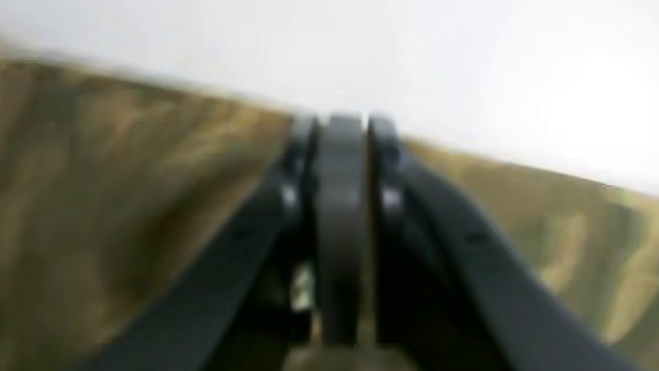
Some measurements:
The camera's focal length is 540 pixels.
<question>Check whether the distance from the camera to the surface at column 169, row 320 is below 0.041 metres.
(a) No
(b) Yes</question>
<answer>a</answer>
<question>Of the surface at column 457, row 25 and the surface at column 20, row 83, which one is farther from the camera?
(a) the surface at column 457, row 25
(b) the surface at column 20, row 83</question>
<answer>b</answer>
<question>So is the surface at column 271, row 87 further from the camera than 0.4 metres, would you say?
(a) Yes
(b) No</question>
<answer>b</answer>
